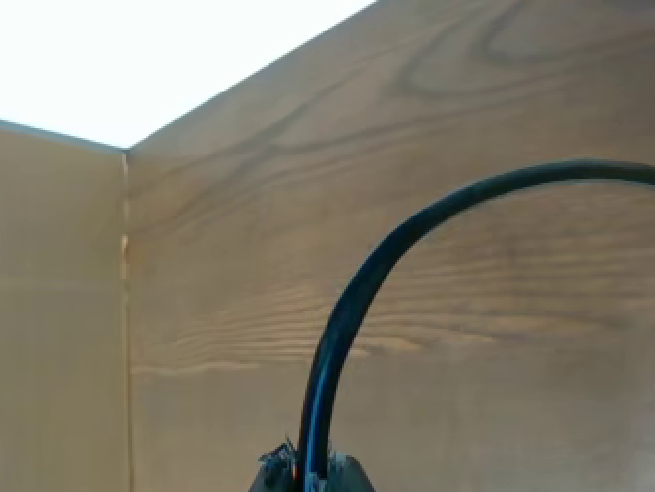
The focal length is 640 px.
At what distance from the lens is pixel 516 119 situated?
0.537 metres

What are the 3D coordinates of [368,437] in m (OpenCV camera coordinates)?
(0.039, 0.184, 0.604)

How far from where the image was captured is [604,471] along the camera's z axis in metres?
0.457

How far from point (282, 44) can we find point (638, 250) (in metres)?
0.444

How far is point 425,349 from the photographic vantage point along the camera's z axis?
572mm

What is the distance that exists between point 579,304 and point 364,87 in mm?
306

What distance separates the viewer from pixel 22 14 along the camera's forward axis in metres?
0.646

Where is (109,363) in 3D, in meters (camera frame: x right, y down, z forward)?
(-0.317, 0.170, 0.905)

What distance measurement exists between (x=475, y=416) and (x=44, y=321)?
603 millimetres

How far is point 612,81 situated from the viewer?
487 millimetres

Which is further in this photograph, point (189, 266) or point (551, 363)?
point (189, 266)

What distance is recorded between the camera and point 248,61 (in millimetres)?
762

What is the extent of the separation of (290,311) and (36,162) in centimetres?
45.4

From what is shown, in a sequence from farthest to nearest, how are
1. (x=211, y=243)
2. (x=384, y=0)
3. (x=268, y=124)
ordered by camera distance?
(x=211, y=243) → (x=268, y=124) → (x=384, y=0)

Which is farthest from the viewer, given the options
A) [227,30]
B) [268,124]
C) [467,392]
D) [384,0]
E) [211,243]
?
[211,243]

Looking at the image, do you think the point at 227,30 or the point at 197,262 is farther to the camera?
the point at 197,262

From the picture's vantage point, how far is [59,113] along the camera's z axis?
85.8 cm

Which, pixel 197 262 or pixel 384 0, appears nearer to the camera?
pixel 384 0

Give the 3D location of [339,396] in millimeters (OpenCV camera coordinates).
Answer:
(11, 151, 635)

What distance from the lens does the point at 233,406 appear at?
2.446 ft

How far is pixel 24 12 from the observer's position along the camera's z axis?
0.643m

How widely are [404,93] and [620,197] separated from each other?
0.230m

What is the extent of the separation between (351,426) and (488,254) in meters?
0.218
